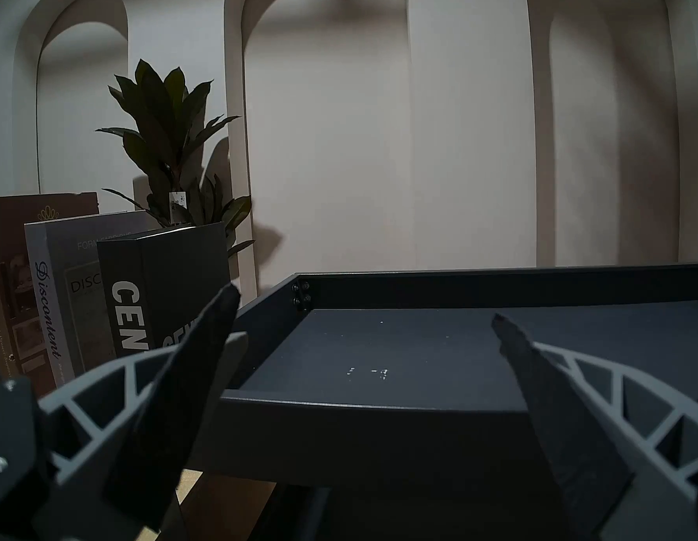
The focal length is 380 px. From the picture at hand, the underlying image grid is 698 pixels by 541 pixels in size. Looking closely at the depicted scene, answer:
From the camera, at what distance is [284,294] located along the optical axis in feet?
1.691

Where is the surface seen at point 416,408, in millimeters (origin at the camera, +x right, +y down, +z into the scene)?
(36, 76, 208)

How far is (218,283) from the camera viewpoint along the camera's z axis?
443 millimetres

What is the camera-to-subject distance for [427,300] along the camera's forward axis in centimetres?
53.7

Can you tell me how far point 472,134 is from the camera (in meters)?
1.459

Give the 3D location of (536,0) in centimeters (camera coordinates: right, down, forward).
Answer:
(85.3, -122.4, 147.2)

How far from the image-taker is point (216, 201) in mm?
1609

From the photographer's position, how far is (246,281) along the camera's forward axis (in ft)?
5.890

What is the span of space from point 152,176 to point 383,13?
1.226 metres

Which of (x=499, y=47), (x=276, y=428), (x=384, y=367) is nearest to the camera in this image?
(x=276, y=428)

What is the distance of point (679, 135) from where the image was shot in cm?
148.2

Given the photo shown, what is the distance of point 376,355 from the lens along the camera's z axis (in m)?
0.417

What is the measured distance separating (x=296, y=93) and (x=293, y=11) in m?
0.396

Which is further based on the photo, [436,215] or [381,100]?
[381,100]

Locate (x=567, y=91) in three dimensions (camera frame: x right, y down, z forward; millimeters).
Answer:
(988, -800, 1539)

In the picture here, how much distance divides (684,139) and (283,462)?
2.109m

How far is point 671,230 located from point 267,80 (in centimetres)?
206.6

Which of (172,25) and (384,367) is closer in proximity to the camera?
(384,367)

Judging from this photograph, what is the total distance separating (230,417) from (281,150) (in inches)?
66.42

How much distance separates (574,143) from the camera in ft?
5.186

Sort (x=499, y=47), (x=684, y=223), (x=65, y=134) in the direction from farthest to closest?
(x=65, y=134)
(x=684, y=223)
(x=499, y=47)

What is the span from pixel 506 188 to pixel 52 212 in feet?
4.838

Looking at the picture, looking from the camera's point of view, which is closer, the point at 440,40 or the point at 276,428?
the point at 276,428
